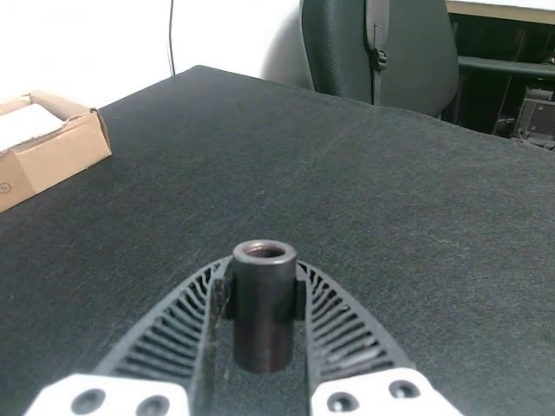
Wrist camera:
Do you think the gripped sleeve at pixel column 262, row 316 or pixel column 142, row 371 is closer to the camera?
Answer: pixel column 142, row 371
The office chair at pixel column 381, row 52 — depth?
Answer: 67.4 cm
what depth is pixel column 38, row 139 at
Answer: 34.7 cm
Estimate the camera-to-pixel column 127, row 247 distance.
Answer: 30.1 cm
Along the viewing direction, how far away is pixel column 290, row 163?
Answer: 37.6 cm
